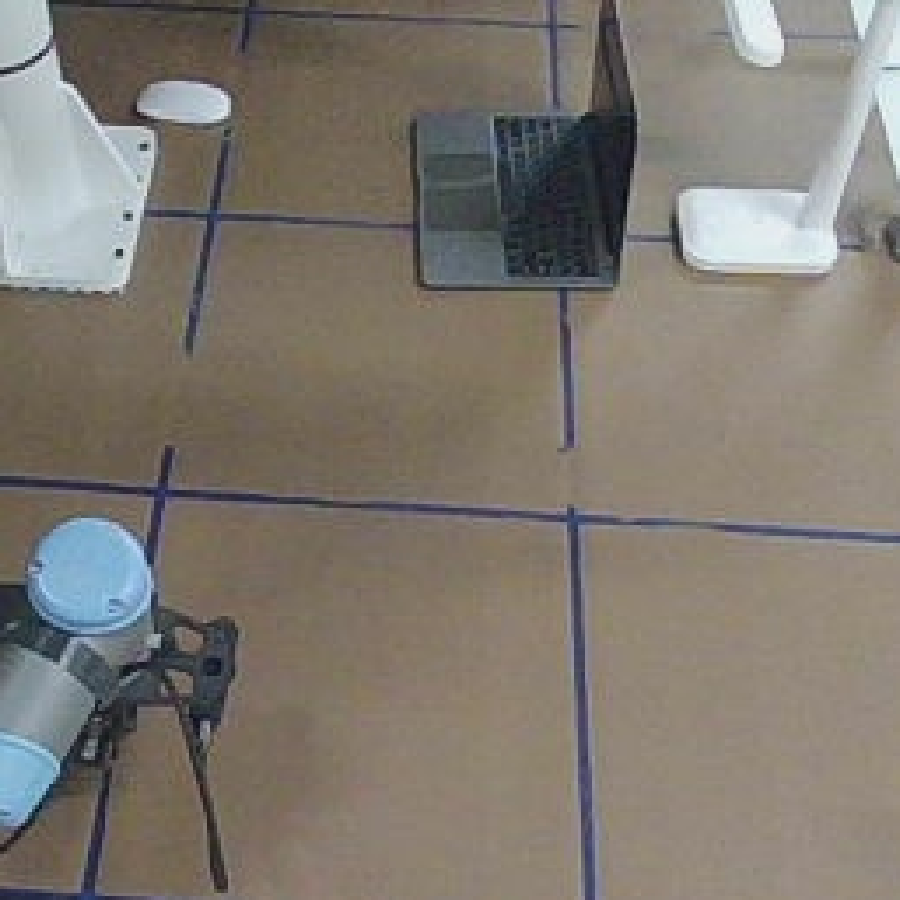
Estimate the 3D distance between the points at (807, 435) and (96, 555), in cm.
80.3
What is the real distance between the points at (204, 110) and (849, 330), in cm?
79.0
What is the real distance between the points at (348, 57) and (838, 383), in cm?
75.1
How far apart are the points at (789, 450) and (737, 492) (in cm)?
8.4
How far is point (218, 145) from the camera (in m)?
1.558
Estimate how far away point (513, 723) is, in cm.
111.7
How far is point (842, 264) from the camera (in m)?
1.434
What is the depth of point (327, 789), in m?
1.076
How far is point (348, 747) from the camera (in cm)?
109.8
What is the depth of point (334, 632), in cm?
116.4
